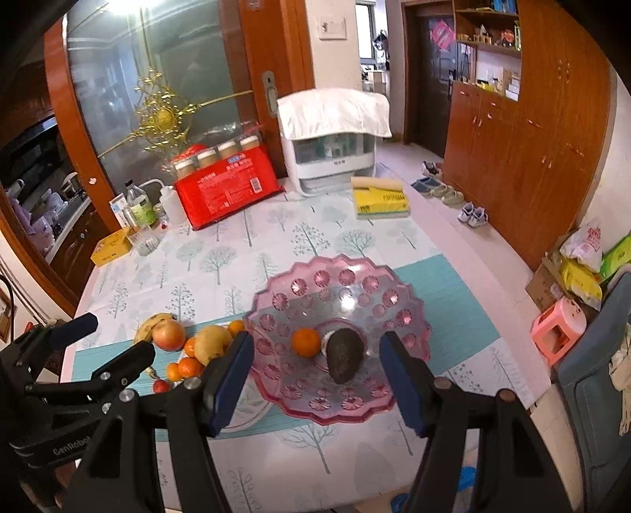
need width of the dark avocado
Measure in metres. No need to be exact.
0.06 meters
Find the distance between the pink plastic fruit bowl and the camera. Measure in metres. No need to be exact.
0.41 meters
